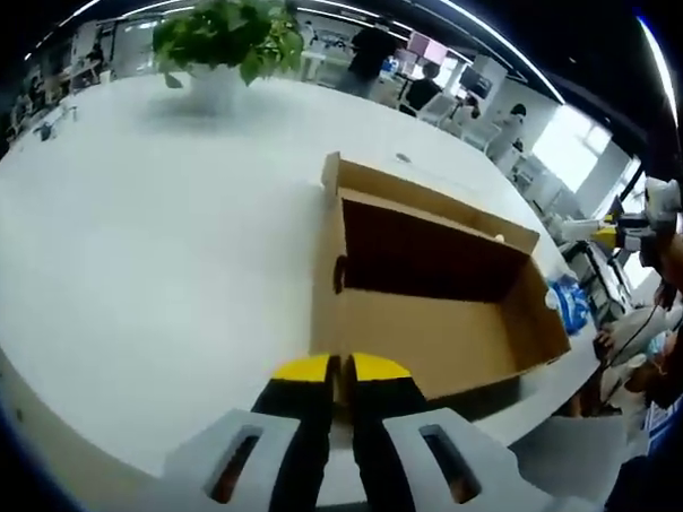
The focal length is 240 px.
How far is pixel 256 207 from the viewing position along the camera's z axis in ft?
0.923

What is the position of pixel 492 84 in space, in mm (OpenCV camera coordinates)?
(2370, -2664, 2424)

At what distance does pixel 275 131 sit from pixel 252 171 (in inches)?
6.51

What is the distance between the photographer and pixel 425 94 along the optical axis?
200.7 cm

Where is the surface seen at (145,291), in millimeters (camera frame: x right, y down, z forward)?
(-188, 35, 169)

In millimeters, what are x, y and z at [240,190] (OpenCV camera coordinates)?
(-136, -87, 292)

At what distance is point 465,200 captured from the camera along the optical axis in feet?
1.652

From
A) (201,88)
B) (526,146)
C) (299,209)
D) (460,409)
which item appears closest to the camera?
(460,409)

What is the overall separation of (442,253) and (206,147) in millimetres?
399

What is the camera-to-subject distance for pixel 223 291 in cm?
20.3

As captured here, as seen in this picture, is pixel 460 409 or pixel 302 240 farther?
pixel 302 240

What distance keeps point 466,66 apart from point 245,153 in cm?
374.0

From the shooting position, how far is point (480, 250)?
0.235 metres

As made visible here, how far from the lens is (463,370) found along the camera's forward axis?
0.206m

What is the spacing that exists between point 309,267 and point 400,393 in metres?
0.189

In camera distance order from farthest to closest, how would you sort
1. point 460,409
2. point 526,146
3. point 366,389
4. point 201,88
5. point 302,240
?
point 526,146
point 201,88
point 302,240
point 460,409
point 366,389

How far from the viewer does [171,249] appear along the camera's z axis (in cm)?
20.7

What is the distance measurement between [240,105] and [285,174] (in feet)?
1.146

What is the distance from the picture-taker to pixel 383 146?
0.544 metres

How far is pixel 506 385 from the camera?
0.220m

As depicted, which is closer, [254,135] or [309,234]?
[309,234]

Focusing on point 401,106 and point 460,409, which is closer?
point 460,409

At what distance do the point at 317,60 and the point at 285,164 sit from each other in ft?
10.055
